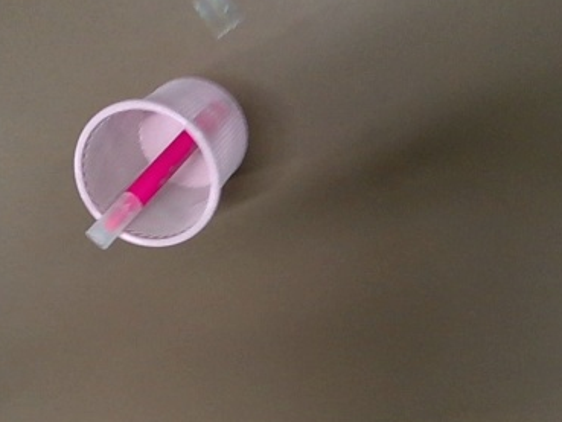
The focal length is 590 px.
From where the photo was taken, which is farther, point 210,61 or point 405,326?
point 405,326

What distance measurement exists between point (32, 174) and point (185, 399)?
0.24 m

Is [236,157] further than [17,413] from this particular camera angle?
No

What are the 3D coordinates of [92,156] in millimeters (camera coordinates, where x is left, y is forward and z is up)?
(111, 336, 32)

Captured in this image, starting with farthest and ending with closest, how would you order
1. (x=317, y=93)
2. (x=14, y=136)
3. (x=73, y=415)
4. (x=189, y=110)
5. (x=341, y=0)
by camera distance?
(x=73, y=415), (x=14, y=136), (x=317, y=93), (x=341, y=0), (x=189, y=110)

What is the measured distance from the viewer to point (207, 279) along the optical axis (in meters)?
0.46

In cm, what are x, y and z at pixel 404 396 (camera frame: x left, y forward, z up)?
(-9.6, 47.7, -14.7)

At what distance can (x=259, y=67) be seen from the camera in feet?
1.27

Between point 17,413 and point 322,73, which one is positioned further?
point 17,413

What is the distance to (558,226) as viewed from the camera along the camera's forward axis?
40.2 cm

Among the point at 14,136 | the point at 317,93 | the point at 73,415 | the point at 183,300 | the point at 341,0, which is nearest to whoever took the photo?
the point at 341,0

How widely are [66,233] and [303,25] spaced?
249 millimetres

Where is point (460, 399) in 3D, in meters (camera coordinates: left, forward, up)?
(-0.137, 0.470, -0.146)

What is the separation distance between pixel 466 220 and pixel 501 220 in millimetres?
21

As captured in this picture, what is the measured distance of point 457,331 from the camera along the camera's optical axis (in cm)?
44.5

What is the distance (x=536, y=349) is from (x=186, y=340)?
265 mm

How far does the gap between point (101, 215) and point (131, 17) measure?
0.14 meters

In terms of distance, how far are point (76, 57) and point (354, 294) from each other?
10.37 inches

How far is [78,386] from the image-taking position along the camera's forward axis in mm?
533

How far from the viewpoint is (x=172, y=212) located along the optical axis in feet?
1.29

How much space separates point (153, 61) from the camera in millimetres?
394

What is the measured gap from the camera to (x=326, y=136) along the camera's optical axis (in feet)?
1.31

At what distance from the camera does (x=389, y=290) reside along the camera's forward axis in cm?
43.9
